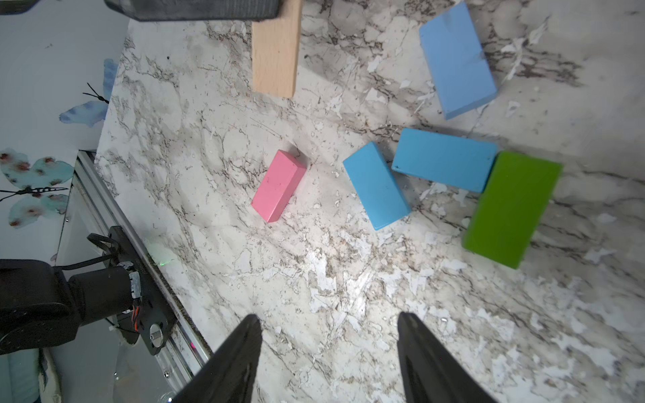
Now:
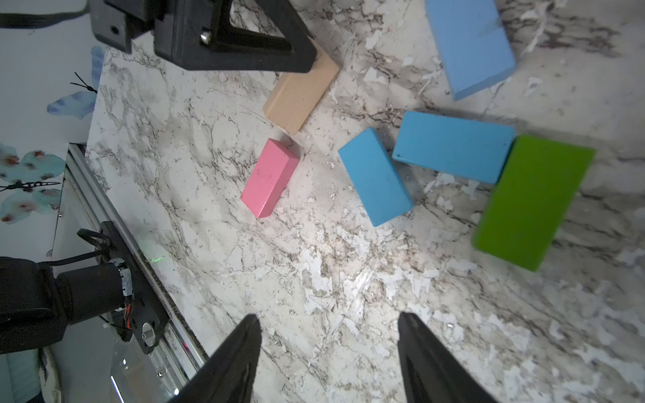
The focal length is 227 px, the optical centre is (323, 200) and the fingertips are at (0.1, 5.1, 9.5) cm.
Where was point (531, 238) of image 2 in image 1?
[512, 241]
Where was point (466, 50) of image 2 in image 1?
[455, 77]
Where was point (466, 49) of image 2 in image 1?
[455, 76]
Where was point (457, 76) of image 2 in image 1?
[447, 98]
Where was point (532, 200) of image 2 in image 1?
[513, 207]
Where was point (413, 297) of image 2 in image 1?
[411, 294]
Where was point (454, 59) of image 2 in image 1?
[445, 83]
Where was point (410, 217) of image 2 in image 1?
[408, 222]
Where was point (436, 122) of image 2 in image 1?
[430, 137]
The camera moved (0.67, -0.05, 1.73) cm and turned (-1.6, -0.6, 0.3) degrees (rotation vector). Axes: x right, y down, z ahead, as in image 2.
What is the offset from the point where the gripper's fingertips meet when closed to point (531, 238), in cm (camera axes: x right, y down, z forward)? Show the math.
Match in image 1: (512, 241)
Lens distortion: small
With the camera's turn undone = (512, 241) rotated by (1.6, 0.6, -0.3) degrees = (515, 234)
Disparity in x = 515 − 531 = -16 px
Pixels from centre = 515 − 323 = 192 px
Depth = (focal length × move right − pixels from centre × move ahead) / disparity = (227 × 0.67 − 192 × 1.73) / (-16) = (152.09 − 332.16) / (-16) = -180.07 / (-16) = 11.3 cm
Right of the camera = (x − centre x) × depth / focal length = (531 − 323) × 11.3 / 227 = 10.4 cm
Down from the camera = (y − centre y) × depth / focal length = (238 − 200) × 11.3 / 227 = 1.9 cm
Offset = (right, down, depth) − fingertips = (10.4, 1.9, 11.3) − (0.1, 5.1, 9.5) = (10.3, -3.2, 1.8) cm
Would the fingertips close on that exact spot? no
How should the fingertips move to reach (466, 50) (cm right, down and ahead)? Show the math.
Match in image 1: (455, 77)
Lens distortion: small
With the camera's turn undone = (455, 77) rotated by (1.6, 0.6, -0.3) degrees = (460, 67)
Disparity in y = 67 − 50 = 17 px
Pixels from centre = 67 − 200 = -133 px
Depth = (focal length × move down − pixels from centre × move ahead) / disparity = (227 × (-0.05) − (-133) × 1.73) / 17 = (-11.35 − (-230.09)) / 17 = 218.74 / 17 = 12.9 cm
Right of the camera ≈ 8.1 cm
Down from the camera ≈ -8.0 cm
Offset = (right, down, depth) − fingertips = (8.1, -8.0, 12.9) − (0.1, 5.1, 9.5) = (8.0, -13.1, 3.4) cm
Would the fingertips close on that exact spot? no
